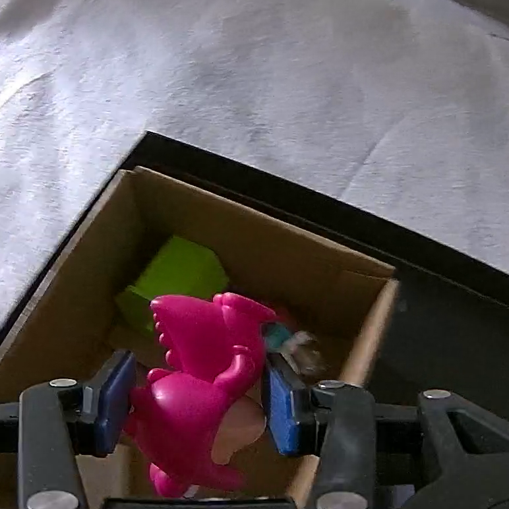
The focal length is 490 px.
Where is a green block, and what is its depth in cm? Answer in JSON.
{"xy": [177, 277], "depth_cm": 27.4}
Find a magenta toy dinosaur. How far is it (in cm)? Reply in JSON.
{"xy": [201, 369], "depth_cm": 12.8}
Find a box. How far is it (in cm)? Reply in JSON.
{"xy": [66, 304], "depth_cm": 25.0}
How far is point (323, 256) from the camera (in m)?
0.237
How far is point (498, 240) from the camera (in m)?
0.332
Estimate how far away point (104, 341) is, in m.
0.300
